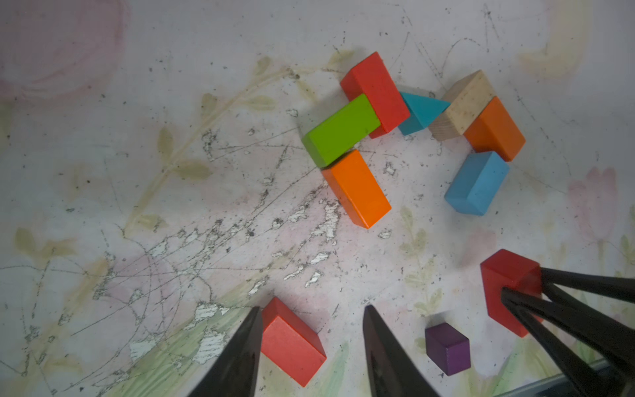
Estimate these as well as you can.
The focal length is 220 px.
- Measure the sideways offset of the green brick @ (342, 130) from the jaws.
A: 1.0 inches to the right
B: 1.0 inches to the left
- A
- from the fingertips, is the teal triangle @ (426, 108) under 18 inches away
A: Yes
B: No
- A
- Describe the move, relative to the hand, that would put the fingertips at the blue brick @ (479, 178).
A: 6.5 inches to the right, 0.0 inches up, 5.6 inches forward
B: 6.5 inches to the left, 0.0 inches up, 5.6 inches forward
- A
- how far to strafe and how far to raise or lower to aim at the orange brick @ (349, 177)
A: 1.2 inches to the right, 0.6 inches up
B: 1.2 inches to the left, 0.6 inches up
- A
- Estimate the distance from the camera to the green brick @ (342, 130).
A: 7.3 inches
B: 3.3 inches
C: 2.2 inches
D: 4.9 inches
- A
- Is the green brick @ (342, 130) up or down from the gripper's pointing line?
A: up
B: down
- A
